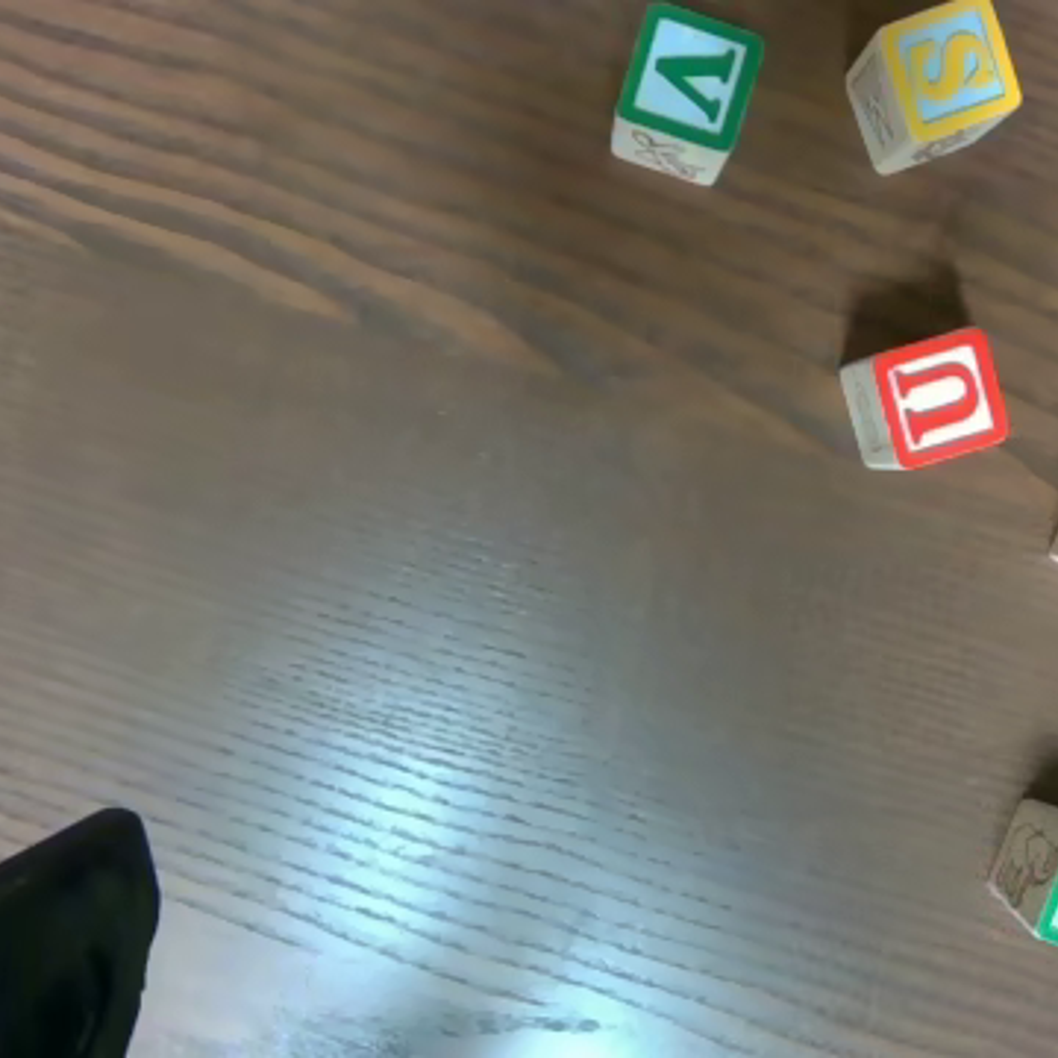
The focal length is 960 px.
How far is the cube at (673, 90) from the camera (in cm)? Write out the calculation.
Actual span ≈ 3.1 cm
Opposite edges: (626, 75), (746, 115)
Span in the image = √((746 - 626)² + (115 - 75)²) = 126 px
Distance from the camera = focal length · actual span / span in the image = 960 · 3.1 / 126 = 23.6 cm
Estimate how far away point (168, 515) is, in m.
0.267
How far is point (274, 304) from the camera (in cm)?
26.3
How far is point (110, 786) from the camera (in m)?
0.272
